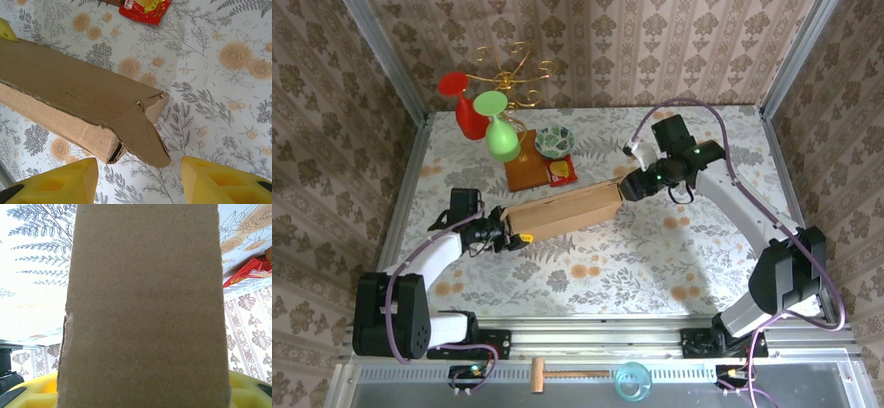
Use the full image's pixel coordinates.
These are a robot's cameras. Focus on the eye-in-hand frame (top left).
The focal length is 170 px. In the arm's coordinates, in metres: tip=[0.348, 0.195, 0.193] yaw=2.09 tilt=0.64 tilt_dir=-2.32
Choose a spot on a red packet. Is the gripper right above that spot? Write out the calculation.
Red packet: pixel (145, 10)
Spot straight below the gripper: (162, 142)
Offset right in the picture ≈ -0.017 m
Offset up in the picture ≈ 0.225 m
Picture right, in the arm's axes = (cos(yaw), sin(yaw)) = (cos(2.09), sin(2.09)) = (-0.496, 0.868)
Picture up, in the arm's axes = (-sin(yaw), cos(yaw)) = (-0.868, -0.496)
Move = offset right × picture right + offset up × picture up = -0.017 × (-0.496, 0.868) + 0.225 × (-0.868, -0.496) = (-0.187, -0.126) m
New position = tip + move = (0.348, 0.195) + (-0.187, -0.126) = (0.161, 0.069) m
Length of the move = √((-0.187)² + (-0.126)²) = 0.225 m
Lined up (within 0.02 m)? 0.225 ≥ 0.02, so no
